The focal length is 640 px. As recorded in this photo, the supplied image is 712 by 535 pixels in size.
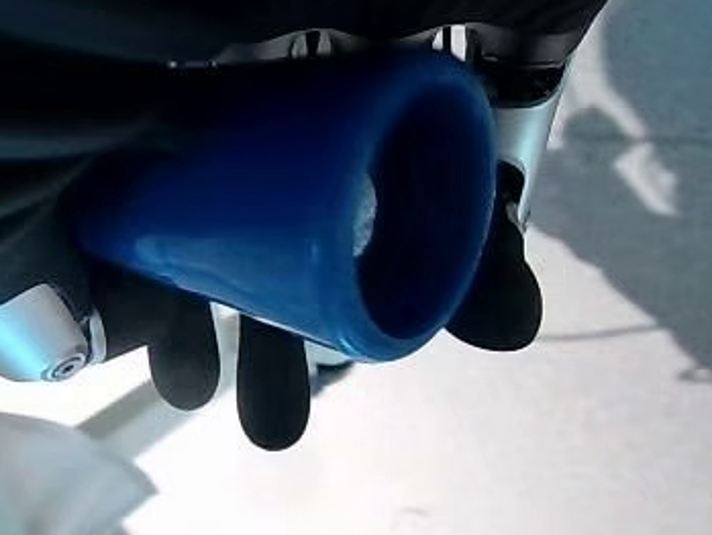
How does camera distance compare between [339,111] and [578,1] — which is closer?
[339,111]

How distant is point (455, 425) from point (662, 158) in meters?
0.313

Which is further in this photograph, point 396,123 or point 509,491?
point 509,491

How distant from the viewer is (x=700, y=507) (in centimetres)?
60.6

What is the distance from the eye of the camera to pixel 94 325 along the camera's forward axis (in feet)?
0.305

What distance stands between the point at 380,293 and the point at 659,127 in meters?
0.511

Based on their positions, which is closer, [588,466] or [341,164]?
[341,164]

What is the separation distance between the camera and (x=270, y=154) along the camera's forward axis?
0.233 ft

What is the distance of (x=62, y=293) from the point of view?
0.084m

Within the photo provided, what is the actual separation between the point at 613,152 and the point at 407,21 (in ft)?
1.671

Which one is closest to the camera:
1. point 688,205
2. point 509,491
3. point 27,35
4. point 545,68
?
point 27,35

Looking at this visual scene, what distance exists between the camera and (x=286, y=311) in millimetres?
73

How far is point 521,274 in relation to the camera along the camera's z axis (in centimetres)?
13.5

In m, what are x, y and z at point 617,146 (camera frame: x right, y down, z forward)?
(0.201, -0.091, 0.549)

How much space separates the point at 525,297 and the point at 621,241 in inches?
18.54

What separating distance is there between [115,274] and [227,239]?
29 millimetres

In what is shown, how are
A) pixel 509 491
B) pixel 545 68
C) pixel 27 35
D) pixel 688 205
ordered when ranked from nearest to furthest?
pixel 27 35, pixel 545 68, pixel 688 205, pixel 509 491

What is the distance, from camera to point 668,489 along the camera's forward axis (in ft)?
2.017

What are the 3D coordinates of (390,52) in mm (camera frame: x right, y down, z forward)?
(3, -23, 76)

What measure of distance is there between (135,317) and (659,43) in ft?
1.686

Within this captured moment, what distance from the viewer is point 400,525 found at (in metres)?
0.754

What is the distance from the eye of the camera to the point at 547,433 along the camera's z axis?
25.35 inches

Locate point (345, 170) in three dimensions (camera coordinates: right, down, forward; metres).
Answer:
(-0.001, -0.010, 0.067)
